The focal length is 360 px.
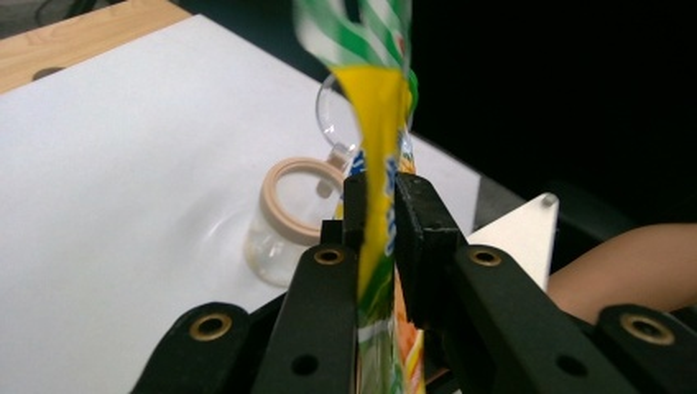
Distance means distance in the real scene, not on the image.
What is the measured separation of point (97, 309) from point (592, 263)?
417 mm

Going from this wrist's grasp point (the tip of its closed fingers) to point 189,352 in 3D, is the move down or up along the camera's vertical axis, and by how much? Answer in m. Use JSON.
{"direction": "down", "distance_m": 0.022}

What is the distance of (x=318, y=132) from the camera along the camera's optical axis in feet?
1.572

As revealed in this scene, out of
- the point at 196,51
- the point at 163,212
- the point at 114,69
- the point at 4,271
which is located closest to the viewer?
the point at 4,271

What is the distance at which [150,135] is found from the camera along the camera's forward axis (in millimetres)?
374

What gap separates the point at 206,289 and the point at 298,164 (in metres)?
0.131

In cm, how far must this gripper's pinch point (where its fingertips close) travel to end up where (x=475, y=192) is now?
45.5

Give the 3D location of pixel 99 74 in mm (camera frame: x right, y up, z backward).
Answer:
(-280, 138, -398)

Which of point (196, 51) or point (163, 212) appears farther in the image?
point (196, 51)

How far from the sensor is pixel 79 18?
473 millimetres

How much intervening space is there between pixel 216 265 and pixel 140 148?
0.494 feet

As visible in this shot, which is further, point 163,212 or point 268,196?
point 163,212

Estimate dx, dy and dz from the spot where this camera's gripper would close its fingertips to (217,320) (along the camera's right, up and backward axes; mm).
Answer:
(-32, -19, 50)

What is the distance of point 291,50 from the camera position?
0.553 m

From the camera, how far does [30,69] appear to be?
394 mm

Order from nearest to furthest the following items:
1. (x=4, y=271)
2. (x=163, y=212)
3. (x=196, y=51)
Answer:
1. (x=4, y=271)
2. (x=163, y=212)
3. (x=196, y=51)

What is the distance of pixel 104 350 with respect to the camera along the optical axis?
0.818ft

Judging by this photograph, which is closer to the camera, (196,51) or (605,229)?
(605,229)

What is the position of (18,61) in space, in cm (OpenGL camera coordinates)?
(-36.7, 15.1, -39.5)

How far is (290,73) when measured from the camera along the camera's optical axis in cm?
53.5

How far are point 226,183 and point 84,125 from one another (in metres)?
0.147

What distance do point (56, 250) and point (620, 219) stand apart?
597 mm

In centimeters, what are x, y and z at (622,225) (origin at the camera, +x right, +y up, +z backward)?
(33.9, -3.5, -43.9)

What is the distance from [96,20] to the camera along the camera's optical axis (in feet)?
1.580

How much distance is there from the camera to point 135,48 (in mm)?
445

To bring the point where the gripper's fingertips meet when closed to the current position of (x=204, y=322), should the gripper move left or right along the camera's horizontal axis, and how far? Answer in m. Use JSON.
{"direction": "left", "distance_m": 0.034}

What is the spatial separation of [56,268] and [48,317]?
3.8cm
